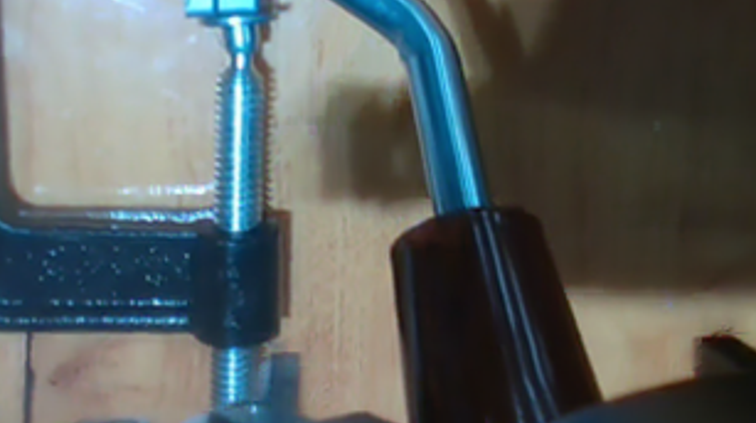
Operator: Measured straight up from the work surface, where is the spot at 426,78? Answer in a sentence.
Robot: The spot at 426,78 is 12.7 centimeters above the work surface.
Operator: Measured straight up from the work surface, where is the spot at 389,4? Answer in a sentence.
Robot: Measured up from the work surface, the spot at 389,4 is at 11.5 centimeters.
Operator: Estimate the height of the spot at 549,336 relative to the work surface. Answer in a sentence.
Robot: Measured up from the work surface, the spot at 549,336 is at 17.5 centimeters.
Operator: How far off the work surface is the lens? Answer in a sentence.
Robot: The camera is 34.6 centimeters above the work surface.
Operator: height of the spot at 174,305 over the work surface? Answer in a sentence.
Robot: The spot at 174,305 is 1.6 centimeters above the work surface.
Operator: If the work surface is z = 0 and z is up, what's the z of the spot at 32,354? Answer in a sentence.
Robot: Relative to the work surface, the height of the spot at 32,354 is 0.0 centimeters.
